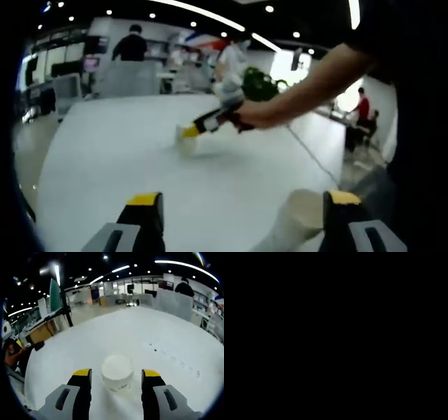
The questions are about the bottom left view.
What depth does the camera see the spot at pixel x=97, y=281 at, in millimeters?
4194
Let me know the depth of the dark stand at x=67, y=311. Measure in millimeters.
495
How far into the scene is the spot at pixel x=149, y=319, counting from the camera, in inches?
18.9
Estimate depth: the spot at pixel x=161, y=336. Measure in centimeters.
29.9
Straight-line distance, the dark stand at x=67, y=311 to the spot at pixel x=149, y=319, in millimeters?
649
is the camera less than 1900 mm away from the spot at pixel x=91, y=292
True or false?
False.
